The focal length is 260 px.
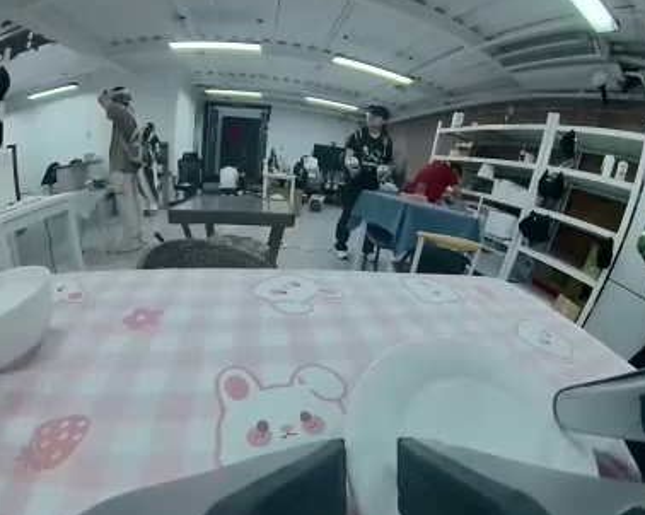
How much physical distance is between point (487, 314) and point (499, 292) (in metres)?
0.11

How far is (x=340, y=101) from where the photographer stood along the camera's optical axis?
19.032ft

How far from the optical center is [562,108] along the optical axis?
7.338ft

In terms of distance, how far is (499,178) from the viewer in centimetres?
289.8

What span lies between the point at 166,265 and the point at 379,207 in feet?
4.94

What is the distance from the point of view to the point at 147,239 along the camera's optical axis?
2.82 m

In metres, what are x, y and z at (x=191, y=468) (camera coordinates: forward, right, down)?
(0.090, -0.065, 0.092)

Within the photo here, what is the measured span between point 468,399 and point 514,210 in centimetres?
322.4

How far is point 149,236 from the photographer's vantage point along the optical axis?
2903 mm

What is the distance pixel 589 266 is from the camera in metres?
1.61

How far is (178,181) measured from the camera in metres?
5.16

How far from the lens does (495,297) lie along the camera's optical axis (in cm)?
32.2

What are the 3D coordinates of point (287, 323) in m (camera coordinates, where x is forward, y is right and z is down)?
(0.214, -0.030, 0.055)

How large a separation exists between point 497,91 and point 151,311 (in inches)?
198.11

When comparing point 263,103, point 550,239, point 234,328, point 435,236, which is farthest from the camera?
point 263,103

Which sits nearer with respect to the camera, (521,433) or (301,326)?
(521,433)

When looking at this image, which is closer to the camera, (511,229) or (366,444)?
(366,444)

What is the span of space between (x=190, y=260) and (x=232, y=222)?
2.134ft

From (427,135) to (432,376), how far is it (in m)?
5.84

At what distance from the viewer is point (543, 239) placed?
80.97 inches

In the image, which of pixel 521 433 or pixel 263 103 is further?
pixel 263 103

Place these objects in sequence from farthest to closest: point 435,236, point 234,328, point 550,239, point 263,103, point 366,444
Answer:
point 263,103 → point 550,239 → point 435,236 → point 234,328 → point 366,444

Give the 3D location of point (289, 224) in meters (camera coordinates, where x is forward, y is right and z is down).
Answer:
(1.386, -0.174, -0.175)
